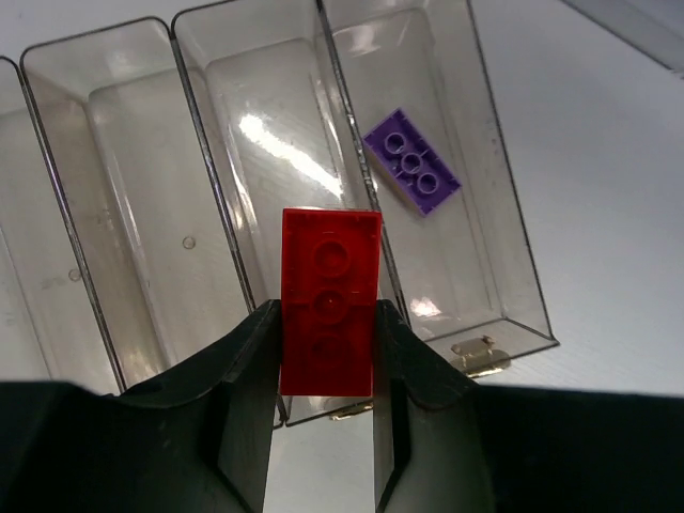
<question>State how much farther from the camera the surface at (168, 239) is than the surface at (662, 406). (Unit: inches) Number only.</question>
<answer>9.5</answer>
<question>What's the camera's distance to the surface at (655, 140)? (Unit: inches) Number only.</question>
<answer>11.5</answer>
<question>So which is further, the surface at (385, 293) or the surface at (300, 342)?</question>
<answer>surface at (385, 293)</answer>
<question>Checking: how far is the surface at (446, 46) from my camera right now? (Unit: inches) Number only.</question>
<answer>11.0</answer>
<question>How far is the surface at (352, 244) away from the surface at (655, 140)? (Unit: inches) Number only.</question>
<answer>11.2</answer>
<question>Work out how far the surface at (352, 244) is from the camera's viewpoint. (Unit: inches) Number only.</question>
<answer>5.2</answer>
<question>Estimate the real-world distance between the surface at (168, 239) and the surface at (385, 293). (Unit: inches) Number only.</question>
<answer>5.8</answer>
